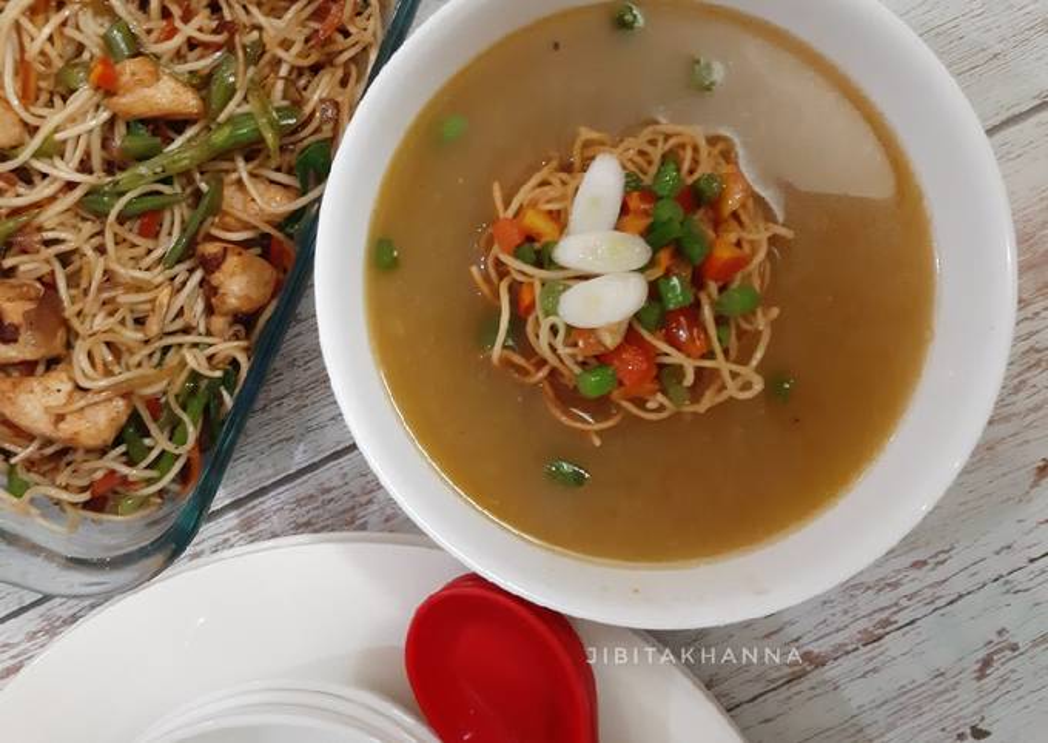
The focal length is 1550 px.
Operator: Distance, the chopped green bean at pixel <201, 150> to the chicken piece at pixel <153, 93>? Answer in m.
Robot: 0.019 m.
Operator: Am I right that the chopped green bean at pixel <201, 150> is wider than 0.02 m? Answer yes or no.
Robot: No.
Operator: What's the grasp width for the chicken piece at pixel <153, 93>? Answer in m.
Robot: 0.014 m.
